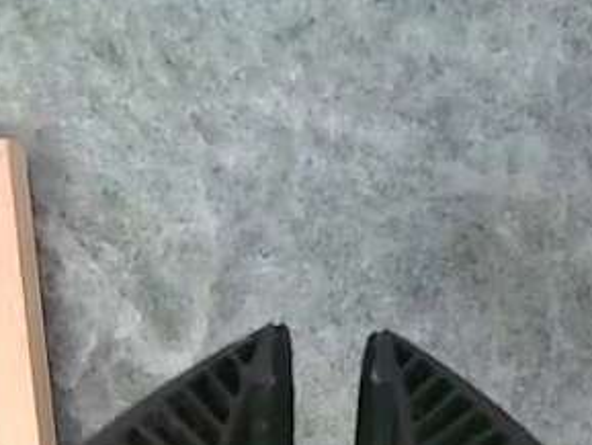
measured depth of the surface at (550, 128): 7 in
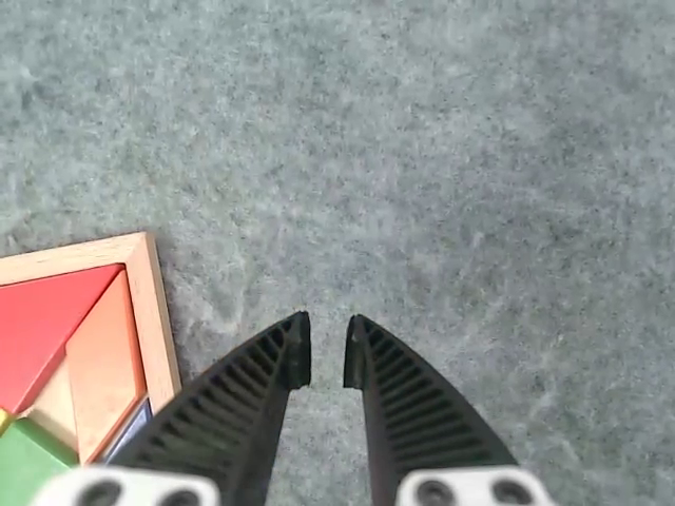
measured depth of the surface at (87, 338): 7 in
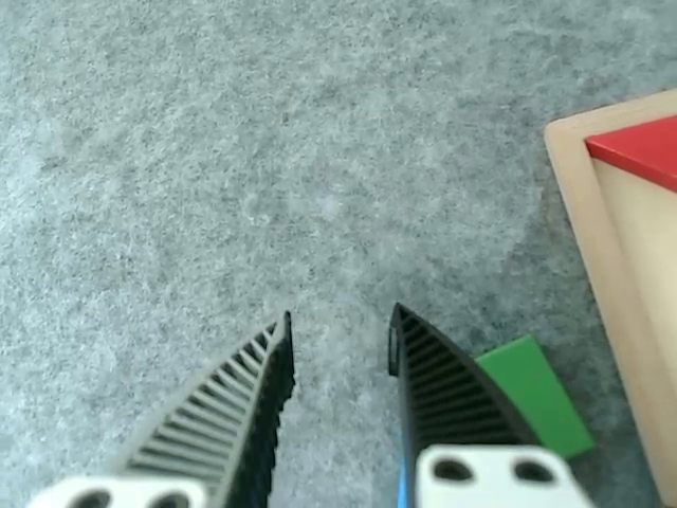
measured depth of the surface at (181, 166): 8 in
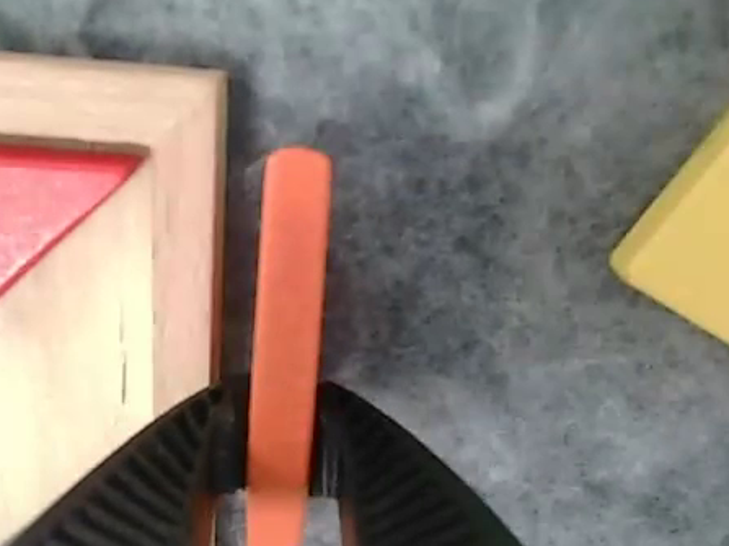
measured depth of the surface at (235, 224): 5 in
